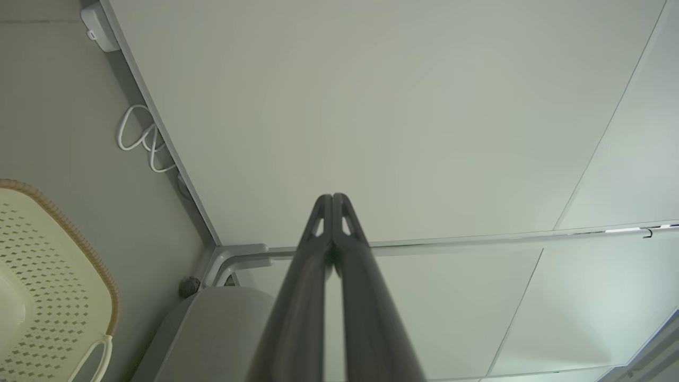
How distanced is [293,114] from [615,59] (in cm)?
78.4

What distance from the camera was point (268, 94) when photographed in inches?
24.86

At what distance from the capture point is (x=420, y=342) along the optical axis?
4.135ft

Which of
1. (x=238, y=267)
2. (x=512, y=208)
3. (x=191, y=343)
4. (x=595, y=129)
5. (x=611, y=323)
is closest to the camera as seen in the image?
(x=191, y=343)

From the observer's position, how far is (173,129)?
67.8cm

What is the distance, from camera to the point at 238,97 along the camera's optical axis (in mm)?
635

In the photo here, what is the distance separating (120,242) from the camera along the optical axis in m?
0.60

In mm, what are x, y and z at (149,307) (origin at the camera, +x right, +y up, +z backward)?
(-504, -333, -667)

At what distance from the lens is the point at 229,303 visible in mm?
667

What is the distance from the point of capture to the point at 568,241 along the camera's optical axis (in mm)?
856

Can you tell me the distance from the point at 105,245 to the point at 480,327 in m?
1.45

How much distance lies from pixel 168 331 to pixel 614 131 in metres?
1.28

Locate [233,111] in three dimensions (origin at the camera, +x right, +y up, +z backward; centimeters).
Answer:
(-26.9, 18.0, -65.4)

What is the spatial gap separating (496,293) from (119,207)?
130.7cm

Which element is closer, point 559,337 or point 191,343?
point 191,343

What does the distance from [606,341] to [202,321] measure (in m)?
1.93

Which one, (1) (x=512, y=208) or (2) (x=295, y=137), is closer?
(2) (x=295, y=137)

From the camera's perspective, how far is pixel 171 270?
769 millimetres

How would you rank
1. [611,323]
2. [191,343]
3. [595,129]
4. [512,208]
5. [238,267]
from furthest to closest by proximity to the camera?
[611,323], [238,267], [512,208], [595,129], [191,343]

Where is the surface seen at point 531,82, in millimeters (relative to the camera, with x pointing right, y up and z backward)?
(467, 243, -616)

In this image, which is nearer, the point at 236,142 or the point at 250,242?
the point at 236,142

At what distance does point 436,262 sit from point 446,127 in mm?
514

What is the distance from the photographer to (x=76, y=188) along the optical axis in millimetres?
507
